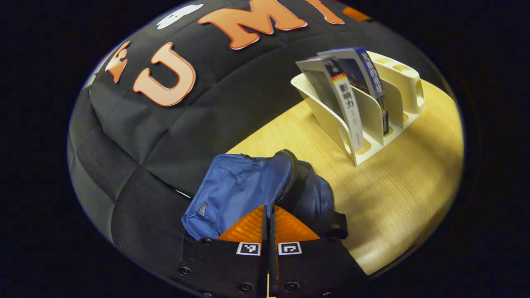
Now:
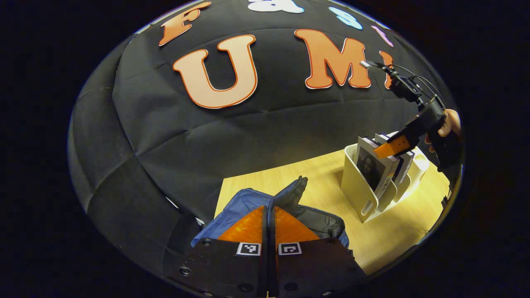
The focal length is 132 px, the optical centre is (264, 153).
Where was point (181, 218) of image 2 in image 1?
hidden
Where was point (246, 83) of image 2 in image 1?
[187, 73]
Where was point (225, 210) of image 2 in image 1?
[205, 180]
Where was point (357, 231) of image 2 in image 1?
[349, 180]
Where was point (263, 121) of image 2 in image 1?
[218, 94]
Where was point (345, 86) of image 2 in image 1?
[276, 33]
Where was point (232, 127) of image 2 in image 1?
[197, 110]
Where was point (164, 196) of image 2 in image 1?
[173, 190]
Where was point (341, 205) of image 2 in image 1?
[326, 148]
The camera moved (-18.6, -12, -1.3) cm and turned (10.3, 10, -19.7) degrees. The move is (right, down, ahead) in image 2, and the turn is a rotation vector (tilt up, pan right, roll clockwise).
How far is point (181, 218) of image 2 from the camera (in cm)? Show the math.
Same point in image 1: hidden, so can't triangulate
Depth ≈ 55.3 cm
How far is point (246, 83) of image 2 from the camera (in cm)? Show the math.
Same point in image 1: (187, 73)
Lens distortion: too large to triangulate
Depth ≈ 40.7 cm
